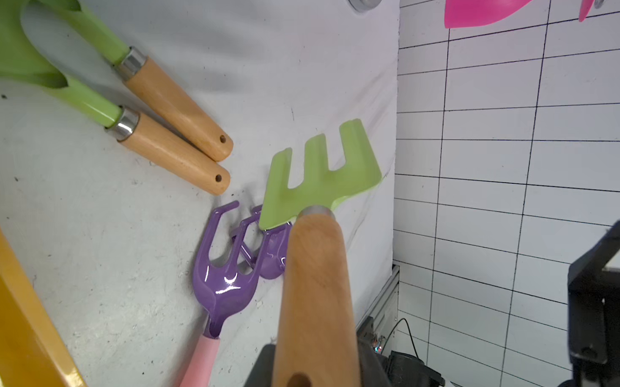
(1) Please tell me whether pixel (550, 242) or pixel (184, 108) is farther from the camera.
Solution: Pixel (550, 242), by depth.
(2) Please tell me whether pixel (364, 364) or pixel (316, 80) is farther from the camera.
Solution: Pixel (316, 80), by depth.
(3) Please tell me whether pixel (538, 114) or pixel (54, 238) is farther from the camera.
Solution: Pixel (538, 114), by depth.
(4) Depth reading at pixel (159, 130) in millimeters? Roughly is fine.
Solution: Roughly 181 mm from the viewpoint.
